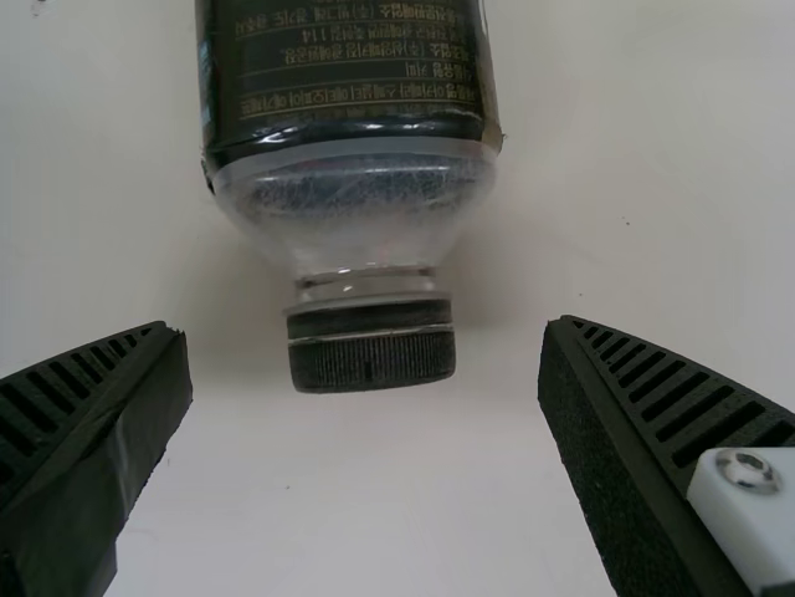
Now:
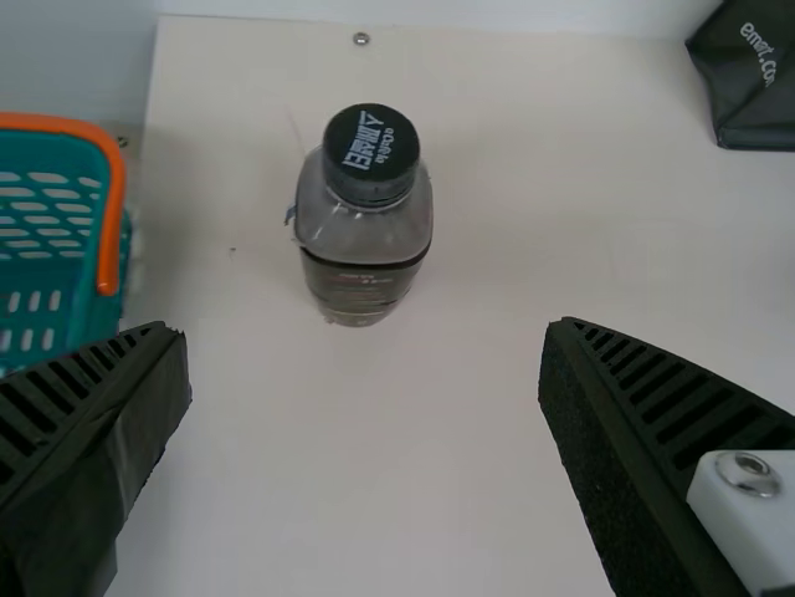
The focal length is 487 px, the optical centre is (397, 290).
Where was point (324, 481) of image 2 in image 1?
[197, 518]
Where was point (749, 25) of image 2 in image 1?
out of view
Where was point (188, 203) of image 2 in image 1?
out of view
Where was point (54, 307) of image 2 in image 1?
out of view
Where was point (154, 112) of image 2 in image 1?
out of view
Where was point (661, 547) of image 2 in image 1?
on the gripper
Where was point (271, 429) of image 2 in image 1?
hidden
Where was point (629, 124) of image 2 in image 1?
out of view
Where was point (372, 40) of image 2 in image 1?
out of view
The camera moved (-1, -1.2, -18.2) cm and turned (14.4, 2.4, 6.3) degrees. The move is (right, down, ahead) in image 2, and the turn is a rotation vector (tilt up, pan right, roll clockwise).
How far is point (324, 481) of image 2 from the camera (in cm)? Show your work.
Same point in image 1: (197, 518)
Lens distortion: small
With the camera's turn undone = (197, 518) rotated by (-14.4, -2.4, -6.3) degrees = (173, 726)
Parallax in y = 726 - 481 = 245 px
Pixels from centre = 726 - 290 = 436 px
Depth = (focal length * move down - pixels from centre * move ahead) / parallax = (487 * (-1.2) - 436 * (-18.2)) / 245 = (-584.4 - (-7935.2)) / 245 = 7350.8 / 245 = 30.0 cm
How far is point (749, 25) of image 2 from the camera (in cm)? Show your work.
Same point in image 1: out of view, so can't triangulate
Depth ~ 40.5 cm
